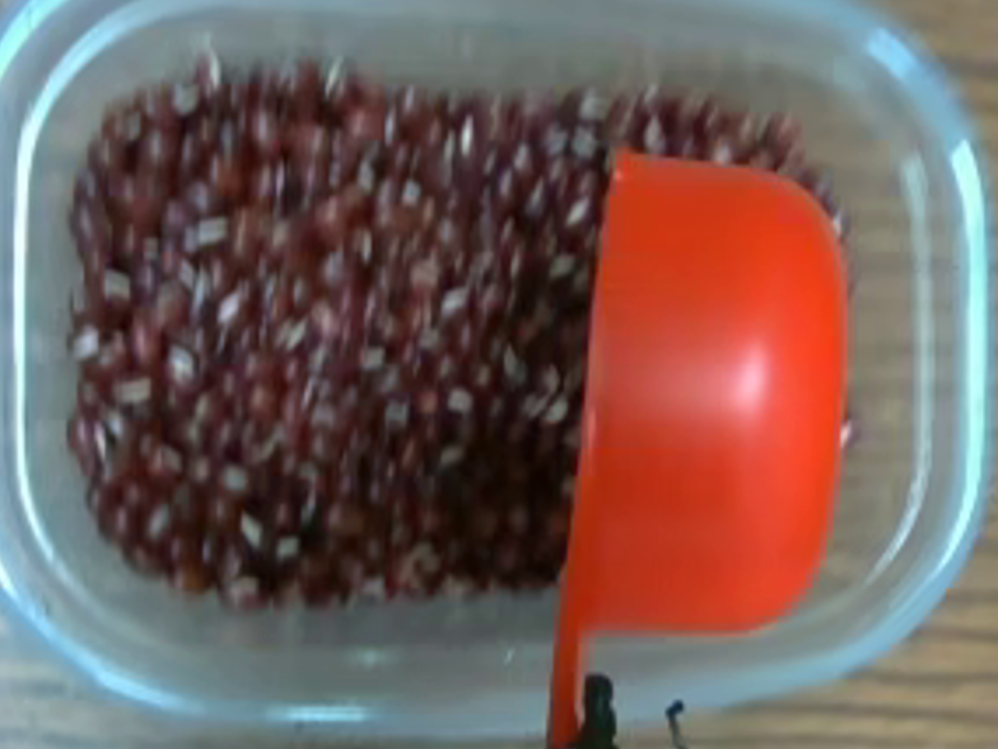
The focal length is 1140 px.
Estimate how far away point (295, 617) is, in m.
0.192
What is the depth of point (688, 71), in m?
0.196
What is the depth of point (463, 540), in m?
0.202
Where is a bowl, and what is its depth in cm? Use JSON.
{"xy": [463, 1], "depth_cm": 17.4}
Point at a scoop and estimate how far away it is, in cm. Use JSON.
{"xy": [723, 316], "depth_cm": 11.9}
